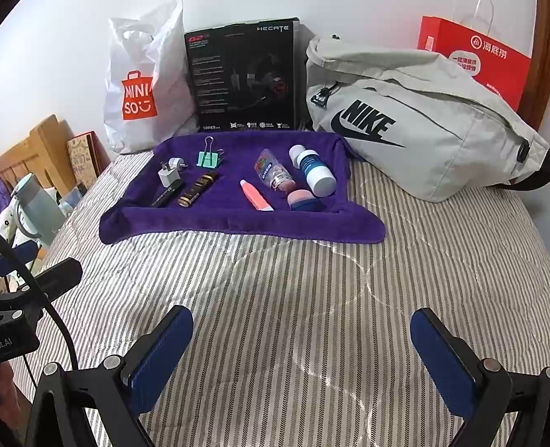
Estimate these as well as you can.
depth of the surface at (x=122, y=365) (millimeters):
65
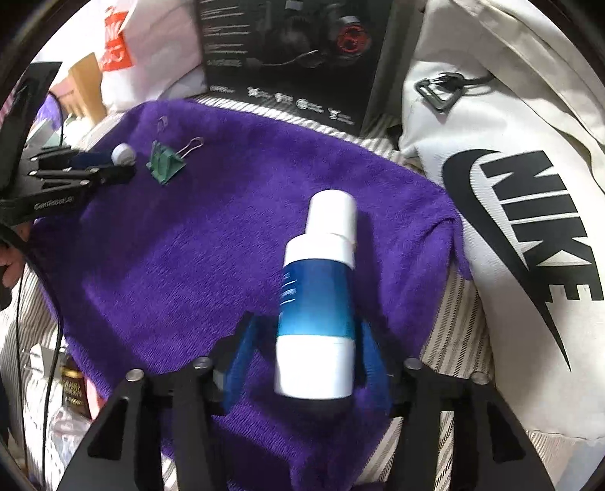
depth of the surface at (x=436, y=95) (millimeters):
120
